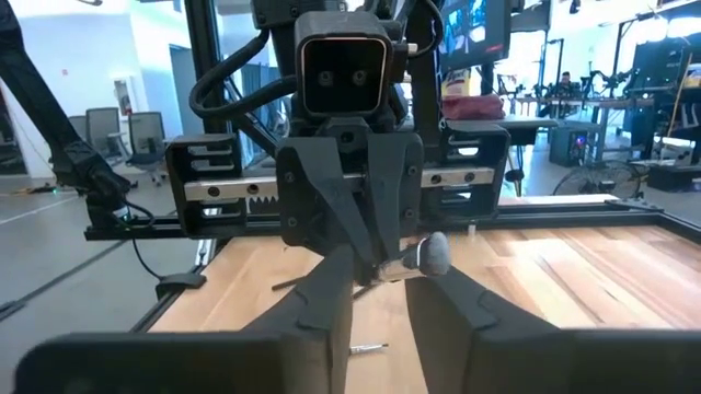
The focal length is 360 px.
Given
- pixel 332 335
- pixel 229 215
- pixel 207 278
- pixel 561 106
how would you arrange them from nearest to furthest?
1. pixel 332 335
2. pixel 229 215
3. pixel 207 278
4. pixel 561 106

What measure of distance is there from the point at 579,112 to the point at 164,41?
5.082 metres

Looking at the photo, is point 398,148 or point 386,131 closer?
point 398,148

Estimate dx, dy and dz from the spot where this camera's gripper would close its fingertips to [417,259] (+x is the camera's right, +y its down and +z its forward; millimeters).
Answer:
(7, -3, -19)

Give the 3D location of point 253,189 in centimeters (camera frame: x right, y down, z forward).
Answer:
(-5.2, -0.6, 19.7)

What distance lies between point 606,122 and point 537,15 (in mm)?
1438

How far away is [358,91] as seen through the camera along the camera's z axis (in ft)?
0.653

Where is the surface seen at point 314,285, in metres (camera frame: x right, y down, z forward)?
(-0.007, 0.018, 0.076)

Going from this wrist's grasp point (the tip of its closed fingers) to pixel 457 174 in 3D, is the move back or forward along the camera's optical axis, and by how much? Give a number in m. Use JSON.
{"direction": "forward", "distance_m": 0.097}

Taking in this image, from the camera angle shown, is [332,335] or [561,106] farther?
[561,106]

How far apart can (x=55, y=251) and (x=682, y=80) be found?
5.648 m

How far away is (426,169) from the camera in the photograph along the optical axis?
208mm

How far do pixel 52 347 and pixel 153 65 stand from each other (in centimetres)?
523.9

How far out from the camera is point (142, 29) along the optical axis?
428.1 cm

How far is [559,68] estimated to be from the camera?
4105 millimetres

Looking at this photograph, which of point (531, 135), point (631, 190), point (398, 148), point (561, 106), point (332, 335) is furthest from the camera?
point (561, 106)

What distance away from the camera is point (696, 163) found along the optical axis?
11.208 ft

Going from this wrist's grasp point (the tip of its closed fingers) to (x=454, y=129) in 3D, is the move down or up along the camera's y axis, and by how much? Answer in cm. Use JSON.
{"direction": "up", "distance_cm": 5.7}

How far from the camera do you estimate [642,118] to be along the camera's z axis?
12.025 feet

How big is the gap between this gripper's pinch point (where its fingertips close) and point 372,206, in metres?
0.050

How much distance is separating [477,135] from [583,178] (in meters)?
3.573

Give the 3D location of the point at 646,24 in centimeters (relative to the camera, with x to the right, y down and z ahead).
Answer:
(316.4, -185.6, 374.2)

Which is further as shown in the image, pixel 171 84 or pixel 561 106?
pixel 171 84

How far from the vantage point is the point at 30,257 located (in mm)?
2573

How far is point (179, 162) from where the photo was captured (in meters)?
0.184

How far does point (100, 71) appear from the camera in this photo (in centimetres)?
407.5

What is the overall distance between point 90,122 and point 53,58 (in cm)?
91.3
